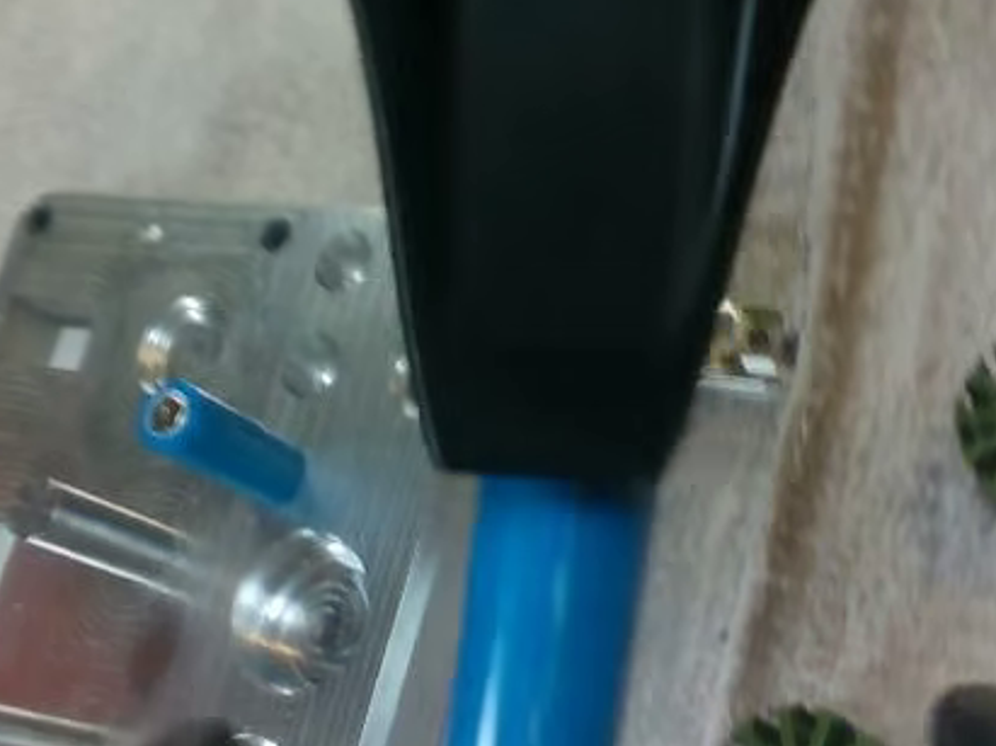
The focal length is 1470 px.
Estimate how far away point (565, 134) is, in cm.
11.3
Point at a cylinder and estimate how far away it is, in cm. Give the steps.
Location: (544, 679)
Edges: (460, 652), (623, 676)
Size in pixels = √((623 − 460)² + (676 − 652)²) = 165 px
Physical size ≈ 1.6 cm
Depth = focal length × physical size ÷ size in pixels = 1470 × 1.6 ÷ 165 = 14.3 cm
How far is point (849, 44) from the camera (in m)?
0.418
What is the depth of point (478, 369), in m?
0.124
